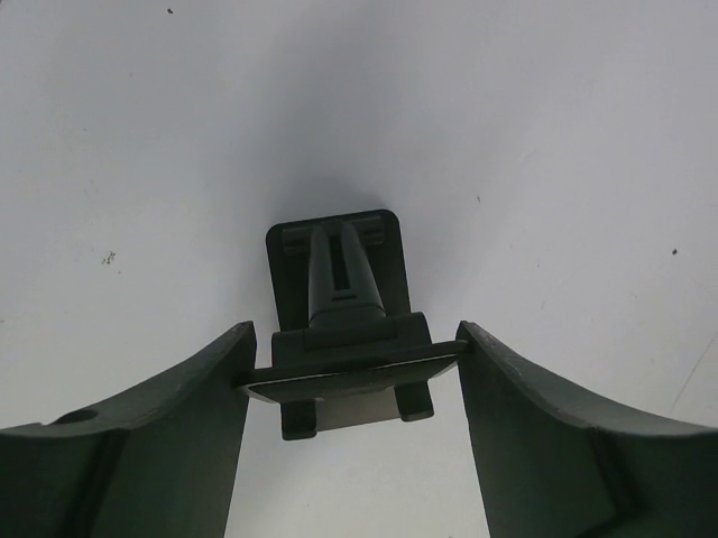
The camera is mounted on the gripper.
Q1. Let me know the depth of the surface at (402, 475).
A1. 0.255 m from the camera.

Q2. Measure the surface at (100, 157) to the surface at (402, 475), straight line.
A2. Best guess: 0.239 m.

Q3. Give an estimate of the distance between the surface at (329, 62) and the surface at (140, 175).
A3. Just about 0.113 m.

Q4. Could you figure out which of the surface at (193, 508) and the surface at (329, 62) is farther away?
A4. The surface at (329, 62) sits farther back.

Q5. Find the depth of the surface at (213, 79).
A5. It's roughly 0.221 m from the lens.

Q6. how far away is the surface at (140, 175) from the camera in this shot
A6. The surface at (140, 175) sits about 0.223 m away.

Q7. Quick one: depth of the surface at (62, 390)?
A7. About 0.232 m from the camera.

